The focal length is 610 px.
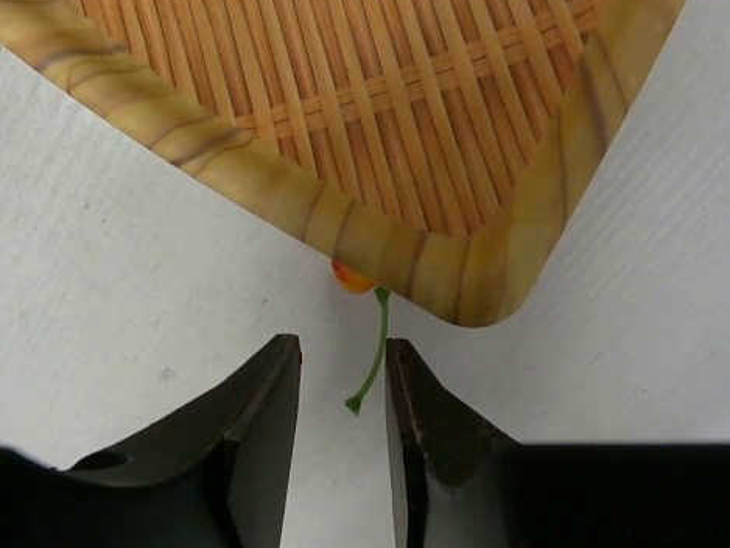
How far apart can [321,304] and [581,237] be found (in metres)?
0.076

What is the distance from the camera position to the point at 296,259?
0.565ft

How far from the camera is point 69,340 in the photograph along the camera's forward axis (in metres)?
0.183

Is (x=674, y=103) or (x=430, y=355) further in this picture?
(x=430, y=355)

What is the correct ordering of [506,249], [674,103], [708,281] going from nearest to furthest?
[506,249] → [674,103] → [708,281]

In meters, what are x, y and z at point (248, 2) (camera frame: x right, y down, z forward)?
(-0.023, -0.055, 0.123)

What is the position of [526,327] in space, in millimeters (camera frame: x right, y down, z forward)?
(48, 16, 182)

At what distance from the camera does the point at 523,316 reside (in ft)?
0.591

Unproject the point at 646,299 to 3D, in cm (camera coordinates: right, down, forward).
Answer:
(8.2, 0.7, 17.8)

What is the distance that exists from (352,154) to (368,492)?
0.135 m

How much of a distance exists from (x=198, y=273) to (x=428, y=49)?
0.301 ft

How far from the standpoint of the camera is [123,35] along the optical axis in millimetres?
118

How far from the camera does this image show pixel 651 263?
6.83 inches

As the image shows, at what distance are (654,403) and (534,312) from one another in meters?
0.054

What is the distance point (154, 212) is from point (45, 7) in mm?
62

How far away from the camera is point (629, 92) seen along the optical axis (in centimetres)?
10.1

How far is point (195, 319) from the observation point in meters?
0.180

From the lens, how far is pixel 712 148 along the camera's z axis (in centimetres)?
16.0

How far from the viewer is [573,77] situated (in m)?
0.107

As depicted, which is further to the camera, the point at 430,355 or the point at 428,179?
the point at 430,355

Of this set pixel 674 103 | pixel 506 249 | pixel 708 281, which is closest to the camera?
pixel 506 249

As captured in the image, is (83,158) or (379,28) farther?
(83,158)

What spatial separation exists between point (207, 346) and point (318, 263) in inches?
1.71
